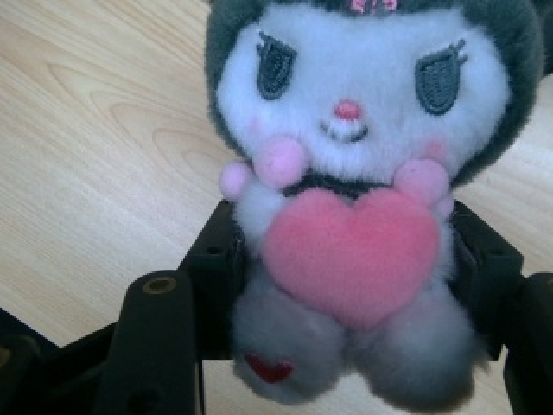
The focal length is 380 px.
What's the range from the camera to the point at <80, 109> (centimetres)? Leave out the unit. 22.8
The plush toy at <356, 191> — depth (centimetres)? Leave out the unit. 8.0
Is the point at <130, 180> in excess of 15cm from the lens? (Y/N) Y.
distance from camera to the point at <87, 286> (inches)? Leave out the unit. 9.0
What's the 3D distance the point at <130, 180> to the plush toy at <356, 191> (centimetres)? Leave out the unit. 17.6
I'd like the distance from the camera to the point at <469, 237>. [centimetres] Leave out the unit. 8.2
